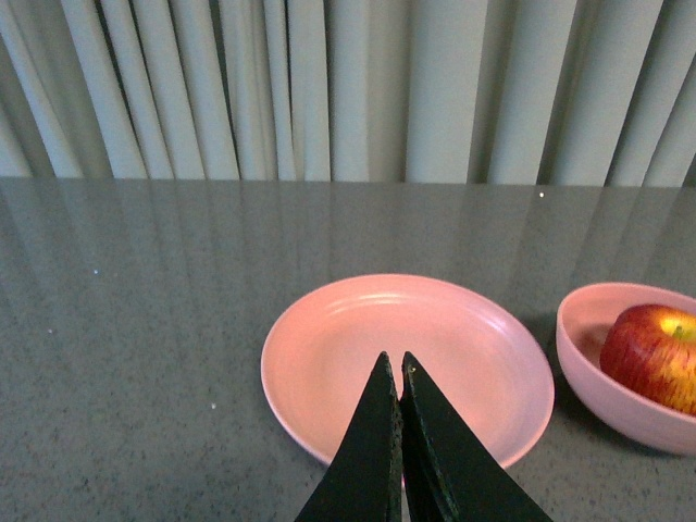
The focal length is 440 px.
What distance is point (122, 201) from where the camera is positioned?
1.951 ft

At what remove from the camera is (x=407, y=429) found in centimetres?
8.0

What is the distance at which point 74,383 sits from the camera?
1.019 ft

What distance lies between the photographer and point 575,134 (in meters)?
0.63

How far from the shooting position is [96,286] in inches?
16.47

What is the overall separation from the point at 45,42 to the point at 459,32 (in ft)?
1.82

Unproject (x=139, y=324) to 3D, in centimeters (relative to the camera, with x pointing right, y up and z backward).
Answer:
(-17.8, -4.9, -37.0)

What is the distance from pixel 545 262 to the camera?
1.563ft

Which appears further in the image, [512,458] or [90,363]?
[90,363]

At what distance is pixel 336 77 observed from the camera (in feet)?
1.92

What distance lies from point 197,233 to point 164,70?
238 mm

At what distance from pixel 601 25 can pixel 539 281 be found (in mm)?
362

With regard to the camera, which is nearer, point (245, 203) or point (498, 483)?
point (498, 483)

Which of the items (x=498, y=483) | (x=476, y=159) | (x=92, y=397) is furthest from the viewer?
(x=476, y=159)

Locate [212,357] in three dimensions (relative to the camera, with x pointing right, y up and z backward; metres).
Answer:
(-0.105, -0.070, -0.337)

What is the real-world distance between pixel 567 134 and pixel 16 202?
784mm

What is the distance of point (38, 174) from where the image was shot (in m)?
0.69

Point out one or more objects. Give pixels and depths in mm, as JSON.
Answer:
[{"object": "plate", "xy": [359, 359], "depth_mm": 329}]
